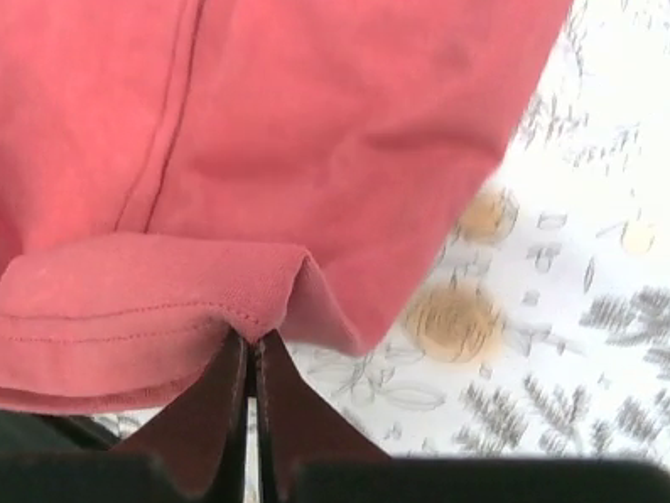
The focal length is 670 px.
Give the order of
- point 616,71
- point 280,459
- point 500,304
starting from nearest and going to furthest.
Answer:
point 280,459, point 616,71, point 500,304

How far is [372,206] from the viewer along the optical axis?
0.748 feet

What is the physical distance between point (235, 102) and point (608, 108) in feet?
0.395

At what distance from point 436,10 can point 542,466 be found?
203 millimetres

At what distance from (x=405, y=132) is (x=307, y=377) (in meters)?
0.098

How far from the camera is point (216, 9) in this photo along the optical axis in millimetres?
231

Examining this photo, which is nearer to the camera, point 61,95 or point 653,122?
point 653,122

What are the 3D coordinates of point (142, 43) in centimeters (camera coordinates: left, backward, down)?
(7.1, -23.7, -7.7)

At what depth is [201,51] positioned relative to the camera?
234 millimetres

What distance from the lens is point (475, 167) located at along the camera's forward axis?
0.221 meters

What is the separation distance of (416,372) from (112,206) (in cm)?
12.9

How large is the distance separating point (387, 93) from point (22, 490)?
0.205 meters

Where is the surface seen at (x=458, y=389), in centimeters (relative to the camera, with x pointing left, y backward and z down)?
(-4.3, -24.1, 4.9)

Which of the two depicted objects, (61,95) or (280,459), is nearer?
(280,459)

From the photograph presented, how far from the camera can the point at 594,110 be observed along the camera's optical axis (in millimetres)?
215

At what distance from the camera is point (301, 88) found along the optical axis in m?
0.228

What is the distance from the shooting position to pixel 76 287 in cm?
16.5

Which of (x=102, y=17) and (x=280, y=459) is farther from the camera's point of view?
(x=102, y=17)

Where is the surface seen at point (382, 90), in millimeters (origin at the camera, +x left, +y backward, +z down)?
(-15, -223, -53)

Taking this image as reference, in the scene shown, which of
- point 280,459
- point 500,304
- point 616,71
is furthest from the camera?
point 500,304

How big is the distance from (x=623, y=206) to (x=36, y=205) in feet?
0.683

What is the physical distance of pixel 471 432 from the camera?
0.243 meters

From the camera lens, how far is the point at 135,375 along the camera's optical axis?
6.20 inches
